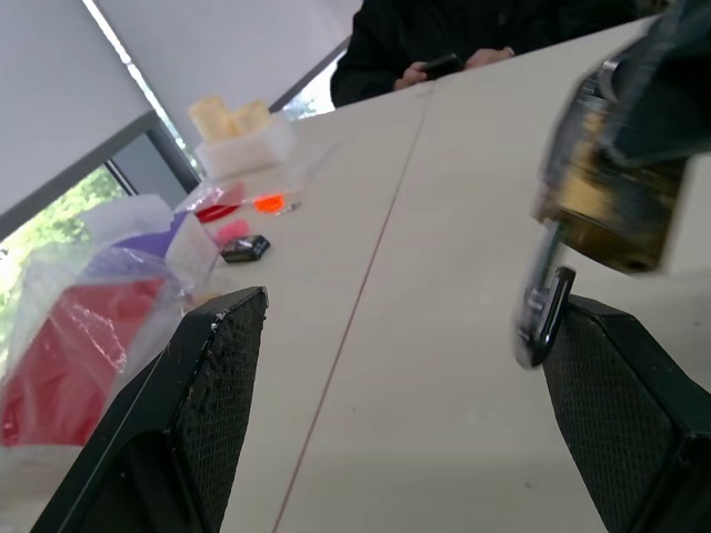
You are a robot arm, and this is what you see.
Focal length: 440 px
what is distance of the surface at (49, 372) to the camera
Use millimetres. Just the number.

282

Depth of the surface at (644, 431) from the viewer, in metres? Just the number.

0.063

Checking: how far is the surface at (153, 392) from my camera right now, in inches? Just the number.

2.4

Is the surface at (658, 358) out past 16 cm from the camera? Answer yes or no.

no

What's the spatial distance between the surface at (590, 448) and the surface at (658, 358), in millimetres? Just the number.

20

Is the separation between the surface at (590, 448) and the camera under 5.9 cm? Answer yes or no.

no

